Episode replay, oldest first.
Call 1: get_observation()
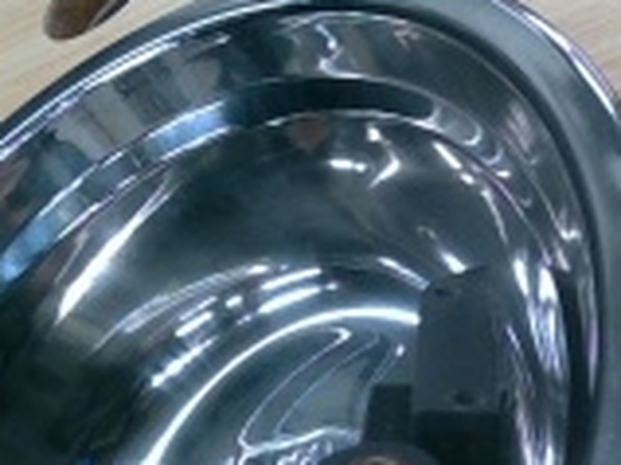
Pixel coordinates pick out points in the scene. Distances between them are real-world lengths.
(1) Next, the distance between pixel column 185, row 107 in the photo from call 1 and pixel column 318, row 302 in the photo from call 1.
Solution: Roughly 4.5cm
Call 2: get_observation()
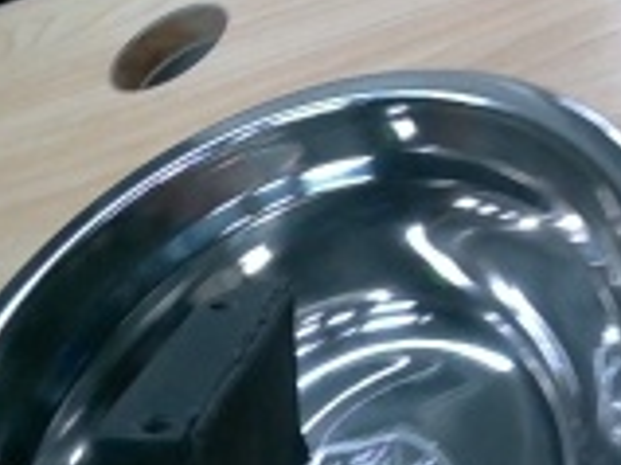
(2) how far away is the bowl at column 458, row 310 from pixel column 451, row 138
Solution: Roughly 3.4cm
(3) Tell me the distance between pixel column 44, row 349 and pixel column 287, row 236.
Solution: Roughly 5.3cm
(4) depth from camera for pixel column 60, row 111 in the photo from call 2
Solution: Roughly 34.0cm
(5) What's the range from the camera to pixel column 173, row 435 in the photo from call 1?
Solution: Roughly 16.2cm
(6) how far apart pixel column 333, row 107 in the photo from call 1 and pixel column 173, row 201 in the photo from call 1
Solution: Roughly 4.2cm
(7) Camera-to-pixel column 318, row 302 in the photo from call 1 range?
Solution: Roughly 15.9cm
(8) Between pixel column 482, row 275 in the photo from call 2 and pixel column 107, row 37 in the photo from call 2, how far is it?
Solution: Roughly 24.7cm
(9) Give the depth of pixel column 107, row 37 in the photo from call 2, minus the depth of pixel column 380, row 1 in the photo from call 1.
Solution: 24.8cm
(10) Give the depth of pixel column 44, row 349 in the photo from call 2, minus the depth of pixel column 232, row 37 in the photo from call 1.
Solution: 3.4cm
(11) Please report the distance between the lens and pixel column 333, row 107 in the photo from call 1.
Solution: Roughly 15.0cm
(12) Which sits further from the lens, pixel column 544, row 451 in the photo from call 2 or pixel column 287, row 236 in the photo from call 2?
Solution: Pixel column 287, row 236 in the photo from call 2
